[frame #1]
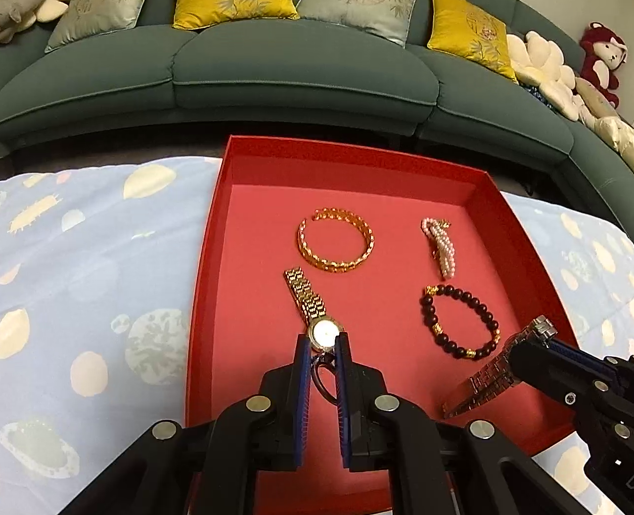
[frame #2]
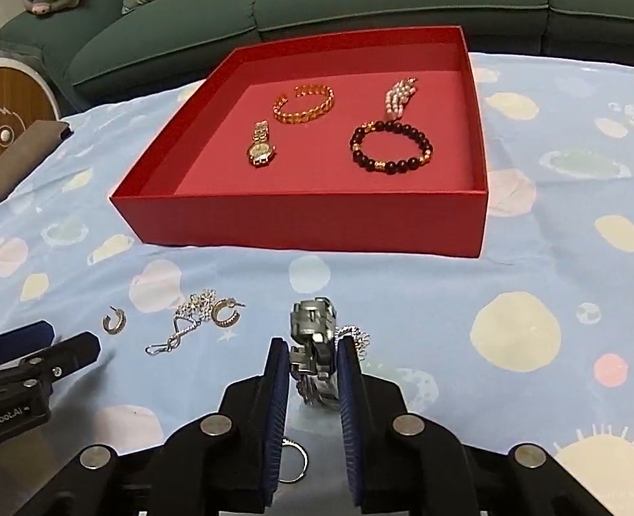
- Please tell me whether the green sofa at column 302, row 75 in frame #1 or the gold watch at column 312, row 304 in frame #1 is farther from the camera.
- The green sofa
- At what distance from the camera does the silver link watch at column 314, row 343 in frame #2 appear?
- About 12.4 cm
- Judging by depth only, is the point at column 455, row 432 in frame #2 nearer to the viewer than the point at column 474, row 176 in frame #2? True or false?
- True
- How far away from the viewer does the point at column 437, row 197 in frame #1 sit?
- About 27.8 cm
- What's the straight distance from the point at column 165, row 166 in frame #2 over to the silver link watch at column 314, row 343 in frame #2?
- About 23.4 cm
